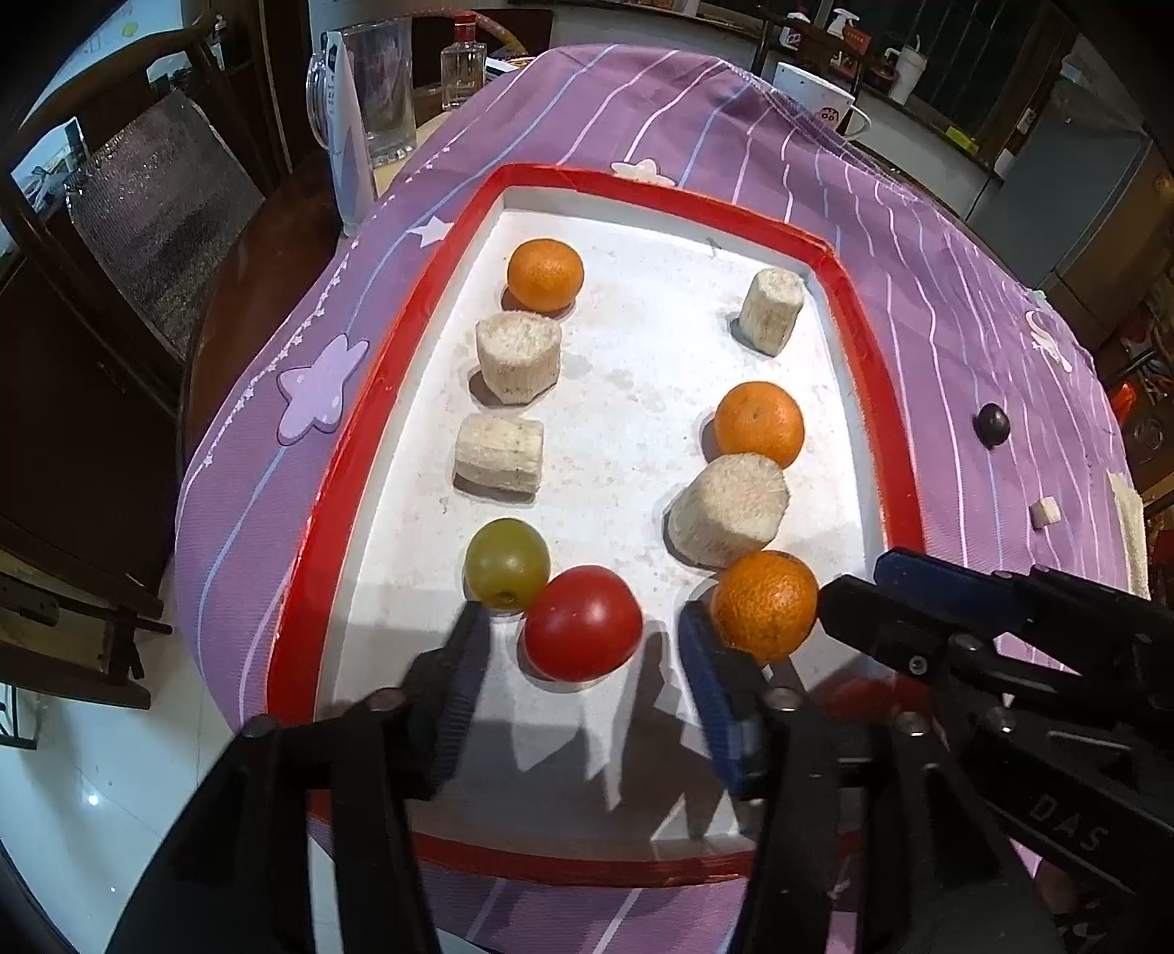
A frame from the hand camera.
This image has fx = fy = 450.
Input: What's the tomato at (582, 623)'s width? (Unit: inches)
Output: 1.3 in wide.
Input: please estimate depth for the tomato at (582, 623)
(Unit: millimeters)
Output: I'd estimate 112 mm.
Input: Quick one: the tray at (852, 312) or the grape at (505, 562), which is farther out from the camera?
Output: The tray, I'd say.
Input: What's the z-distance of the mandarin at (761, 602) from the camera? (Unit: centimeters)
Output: The mandarin at (761, 602) sits about 11.5 cm away.
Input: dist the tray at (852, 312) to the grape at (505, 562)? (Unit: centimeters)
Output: Around 21.4 cm, point to point.
